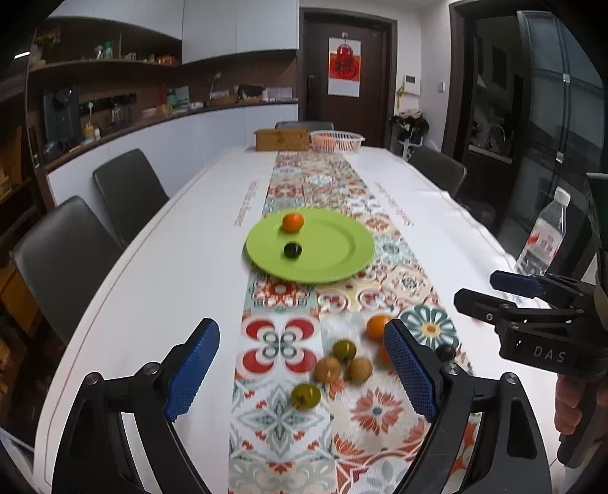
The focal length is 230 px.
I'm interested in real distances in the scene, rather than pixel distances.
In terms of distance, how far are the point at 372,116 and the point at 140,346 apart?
2.627m

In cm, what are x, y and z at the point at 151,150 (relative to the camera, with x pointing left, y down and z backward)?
(87.1, -62.6, -104.6)

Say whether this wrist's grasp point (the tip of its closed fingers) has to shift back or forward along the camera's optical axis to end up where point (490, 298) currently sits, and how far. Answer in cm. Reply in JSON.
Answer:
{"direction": "back", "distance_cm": 1.8}

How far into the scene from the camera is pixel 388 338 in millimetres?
105

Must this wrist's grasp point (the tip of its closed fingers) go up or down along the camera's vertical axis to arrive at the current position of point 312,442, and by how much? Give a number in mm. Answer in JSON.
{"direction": "down", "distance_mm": 137}

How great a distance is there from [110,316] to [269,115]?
75.10 inches

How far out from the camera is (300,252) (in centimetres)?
37.1

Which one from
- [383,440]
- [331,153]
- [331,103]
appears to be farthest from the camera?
[331,103]

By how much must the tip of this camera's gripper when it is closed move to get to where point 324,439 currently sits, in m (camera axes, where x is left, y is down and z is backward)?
(-0.022, 0.136, -0.040)

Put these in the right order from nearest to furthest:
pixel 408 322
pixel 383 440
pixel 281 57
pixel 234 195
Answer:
pixel 383 440
pixel 408 322
pixel 234 195
pixel 281 57

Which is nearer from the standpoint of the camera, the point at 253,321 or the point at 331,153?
the point at 253,321

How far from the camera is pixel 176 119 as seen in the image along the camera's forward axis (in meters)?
1.262

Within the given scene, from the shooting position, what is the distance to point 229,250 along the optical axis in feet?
1.312

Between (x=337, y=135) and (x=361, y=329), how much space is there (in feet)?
3.649

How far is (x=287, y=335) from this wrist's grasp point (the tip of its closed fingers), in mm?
150

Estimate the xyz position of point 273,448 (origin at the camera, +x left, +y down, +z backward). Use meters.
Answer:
(0.026, 0.177, -0.163)

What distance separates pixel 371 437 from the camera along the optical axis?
16.8 cm

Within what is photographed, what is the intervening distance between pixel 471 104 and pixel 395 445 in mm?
2226

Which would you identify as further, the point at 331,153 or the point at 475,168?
the point at 475,168

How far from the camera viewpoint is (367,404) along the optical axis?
0.198 meters

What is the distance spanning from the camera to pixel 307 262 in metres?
0.368

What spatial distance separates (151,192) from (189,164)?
29.72 inches

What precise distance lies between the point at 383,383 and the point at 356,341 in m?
0.063

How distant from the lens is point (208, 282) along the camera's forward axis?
1.103ft

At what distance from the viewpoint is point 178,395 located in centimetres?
6.4

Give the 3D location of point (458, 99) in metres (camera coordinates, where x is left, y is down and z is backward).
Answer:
(-1.274, -1.287, -1.243)

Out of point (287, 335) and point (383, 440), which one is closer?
point (383, 440)
